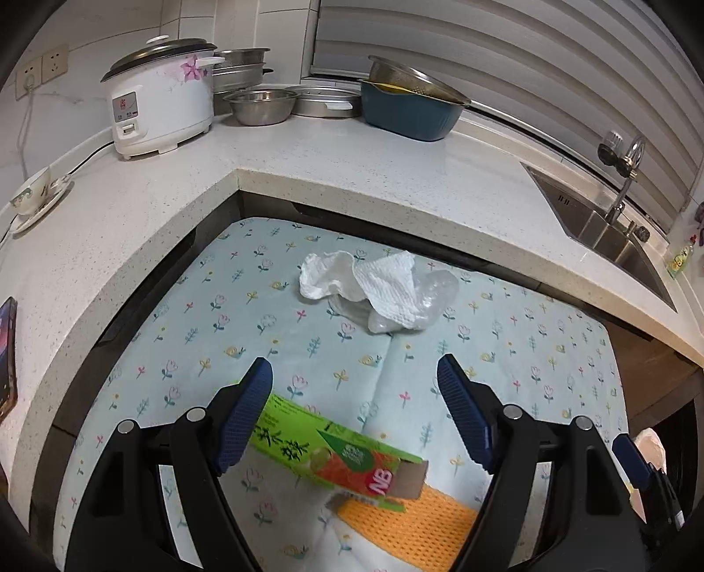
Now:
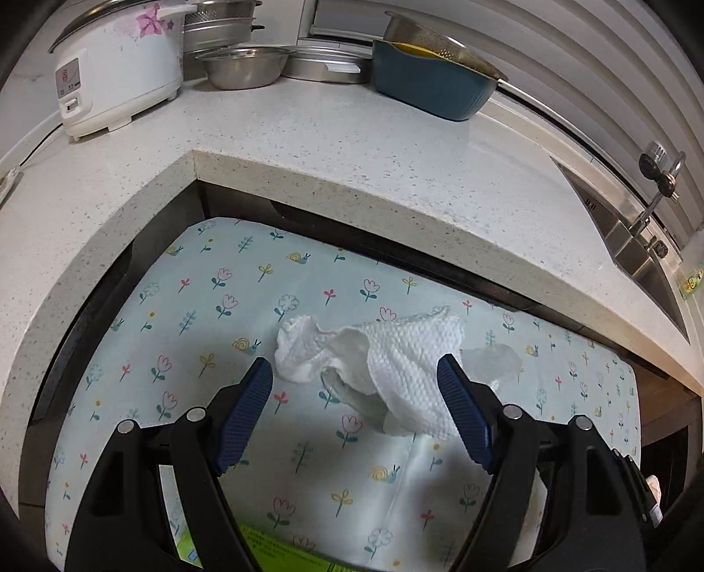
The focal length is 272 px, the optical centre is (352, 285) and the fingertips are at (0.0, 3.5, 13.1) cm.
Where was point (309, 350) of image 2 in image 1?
[320, 274]
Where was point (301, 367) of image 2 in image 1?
[315, 288]
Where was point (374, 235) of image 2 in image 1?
[361, 220]
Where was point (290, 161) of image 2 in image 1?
[305, 175]
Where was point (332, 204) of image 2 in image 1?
[333, 201]
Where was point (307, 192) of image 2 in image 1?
[317, 194]
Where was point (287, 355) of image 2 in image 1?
[307, 278]
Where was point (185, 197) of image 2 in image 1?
[229, 202]
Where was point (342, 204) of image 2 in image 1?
[340, 201]
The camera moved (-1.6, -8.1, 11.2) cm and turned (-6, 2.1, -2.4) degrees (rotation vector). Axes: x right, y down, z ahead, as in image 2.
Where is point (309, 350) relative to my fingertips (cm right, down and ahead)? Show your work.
Match in image 1: (320, 274)
Lens distortion: small
Corrected for the turn = (320, 274) rotated by (6, -2.1, 2.4) degrees = (311, 244)
Disparity in y = 244 − 350 = -106 px
Pixels from centre = 244 − 285 = -41 px
Depth = (focal length × move down − pixels from centre × move ahead) / disparity = (272 × (-8.1) − (-41) × 11.2) / (-106) = (-2203.2 − (-459.2)) / (-106) = -1744 / (-106) = 16.5 cm
Right of the camera = (x − centre x) × depth / focal length = (309 − 352) × 16.5 / 272 = -2.6 cm
Down from the camera = (y − centre y) × depth / focal length = (350 − 285) × 16.5 / 272 = 3.9 cm
Offset = (right, down, depth) − fingertips = (-2.6, 3.9, 16.5) − (0.0, 3.5, 13.1) = (-2.6, 0.4, 3.4) cm
Between the fingers? no
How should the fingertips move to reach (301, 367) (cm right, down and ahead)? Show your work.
Match in image 1: (315, 288)
Lens distortion: small
Corrected for the turn = (315, 288) rotated by (6, -2.1, 2.4) degrees = (305, 258)
Disparity in y = 258 − 367 = -109 px
Pixels from centre = 258 − 285 = -27 px
Depth = (focal length × move down − pixels from centre × move ahead) / disparity = (272 × (-8.1) − (-27) × 11.2) / (-109) = (-2203.2 − (-302.4)) / (-109) = -1900.8 / (-109) = 17.4 cm
Right of the camera ≈ -3.4 cm
Down from the camera ≈ 5.5 cm
Offset = (right, down, depth) − fingertips = (-3.4, 5.5, 17.4) − (0.0, 3.5, 13.1) = (-3.4, 2.0, 4.3) cm
Between the fingers? no
